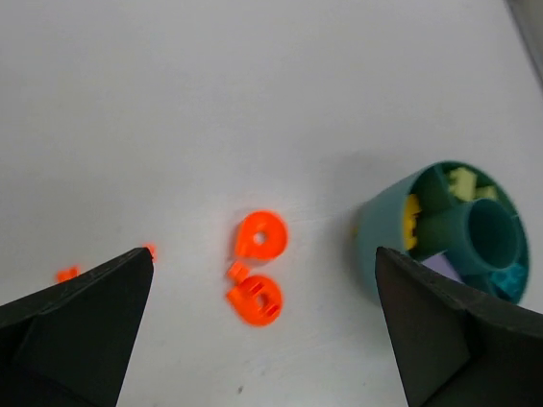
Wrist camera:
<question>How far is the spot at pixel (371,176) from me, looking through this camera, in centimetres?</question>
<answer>roughly 43.2 cm</answer>
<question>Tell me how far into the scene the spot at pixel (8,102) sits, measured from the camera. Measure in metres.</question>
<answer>roughly 0.326 m</answer>
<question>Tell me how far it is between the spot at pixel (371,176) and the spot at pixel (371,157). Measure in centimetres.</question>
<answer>roughly 2.3 cm</answer>
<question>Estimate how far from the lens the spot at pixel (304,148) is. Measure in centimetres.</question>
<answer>roughly 41.2 cm</answer>
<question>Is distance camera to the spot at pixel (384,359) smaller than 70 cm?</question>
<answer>yes</answer>
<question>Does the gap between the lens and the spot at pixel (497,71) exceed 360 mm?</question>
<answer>yes</answer>
